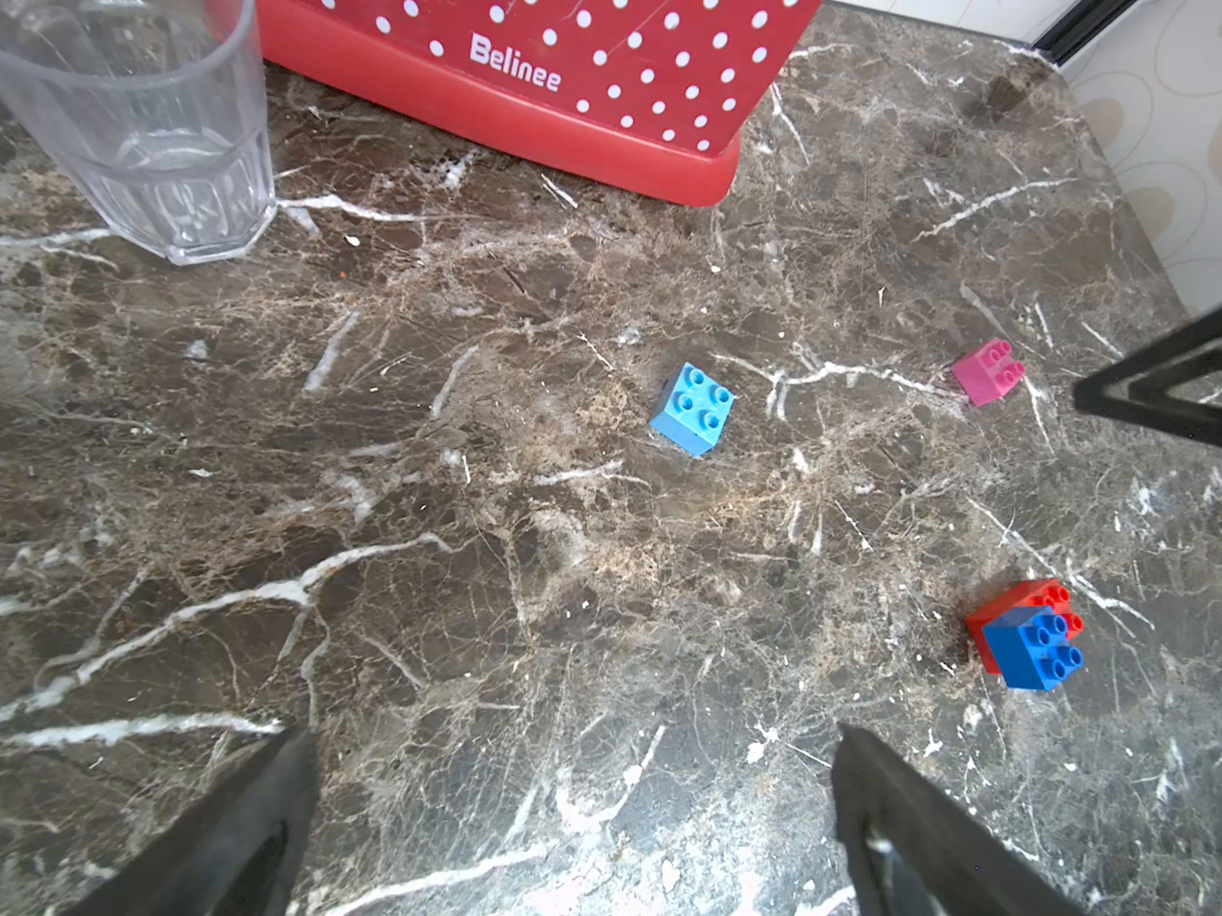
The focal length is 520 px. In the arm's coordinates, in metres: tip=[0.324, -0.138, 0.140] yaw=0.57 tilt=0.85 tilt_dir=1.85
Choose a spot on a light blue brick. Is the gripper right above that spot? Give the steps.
Light blue brick: at (691, 407)
Going straight down, the gripper lands at: (476, 703)
Error right in the image ≈ 0.096 m
Error up in the image ≈ 0.128 m
Image right, in the arm's axes = (cos(yaw), sin(yaw)) = (cos(0.57), sin(0.57)) = (0.842, 0.540)
Image up, in the arm's axes = (-sin(yaw), cos(yaw)) = (-0.540, 0.842)
Move = error right × image right + error up × image up = 0.096 × (0.842, 0.540) + 0.128 × (-0.540, 0.842) = (0.012, 0.160) m
Goal = tip + move = (0.324, -0.138) + (0.012, 0.160) = (0.336, 0.022) m
Distance to move = √(0.012² + 0.160²) = 0.160 m
Lined up (within 0.02 m)? 0.160 ≥ 0.02, so no
